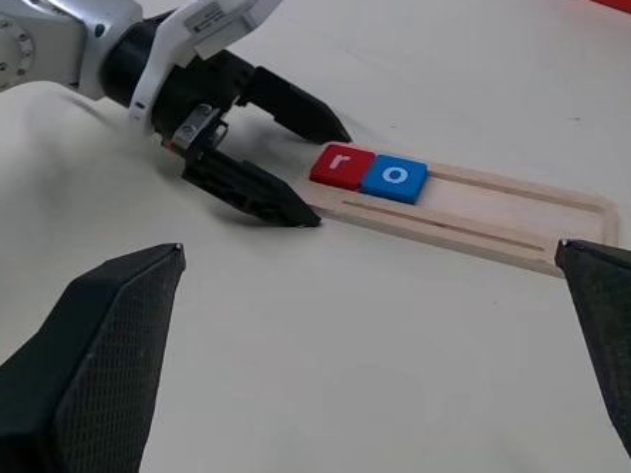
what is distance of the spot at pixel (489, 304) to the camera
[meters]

0.262 meters

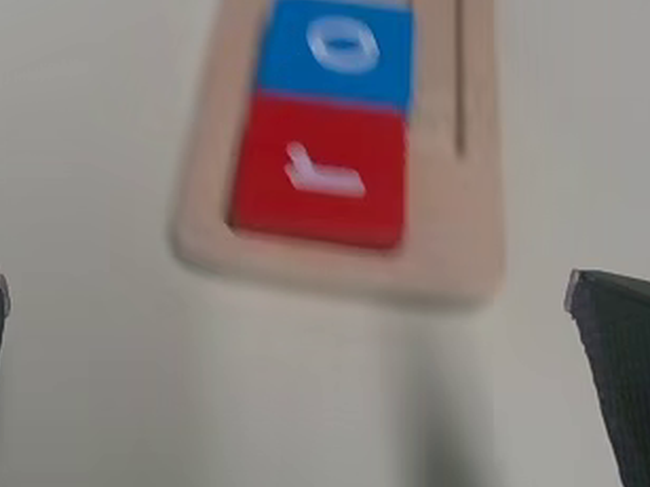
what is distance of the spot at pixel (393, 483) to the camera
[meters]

0.131 meters

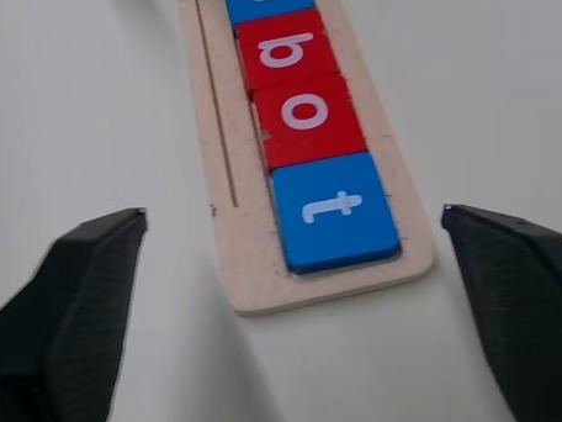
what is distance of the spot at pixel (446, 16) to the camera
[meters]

0.171 meters

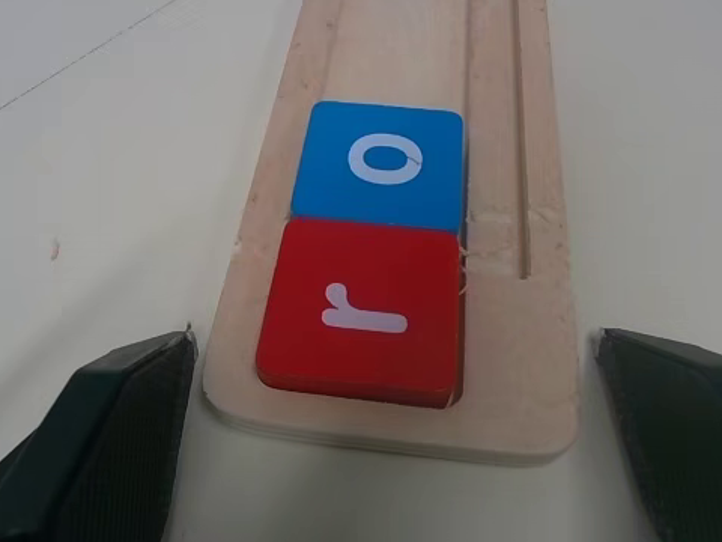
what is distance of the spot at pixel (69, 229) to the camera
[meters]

0.120 meters

